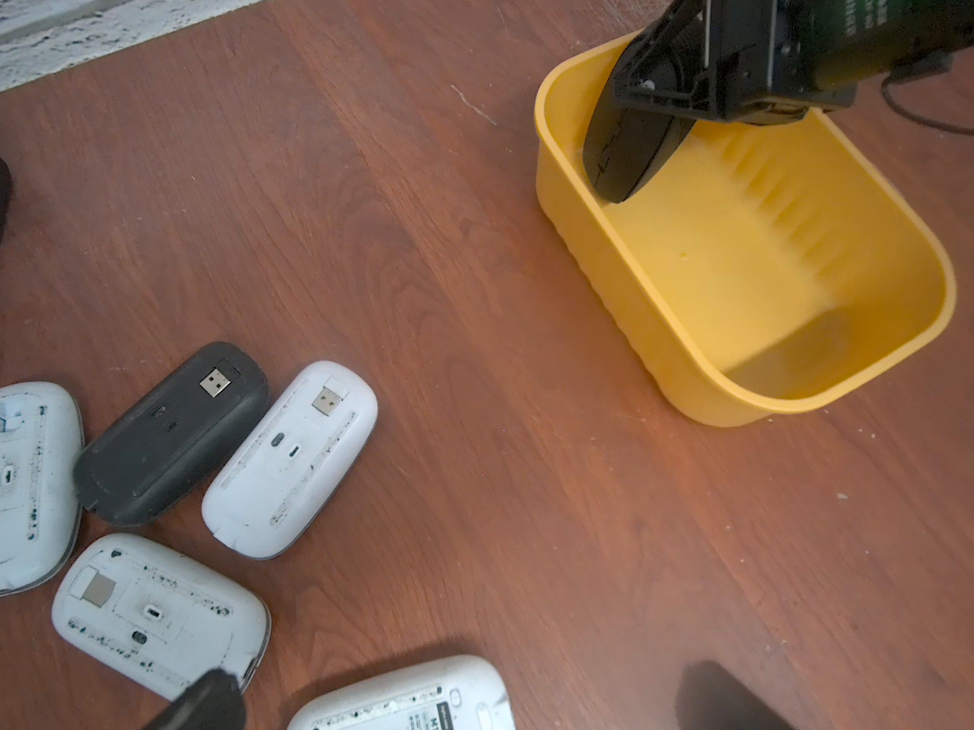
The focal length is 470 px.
In this image, is the clean white mouse @ 265,497 narrower than 0.02 m? Answer in JSON. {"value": false}
So how far away from us is the clean white mouse @ 265,497 in this picture? (Unit: m) Answer in JSON. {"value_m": 0.250}
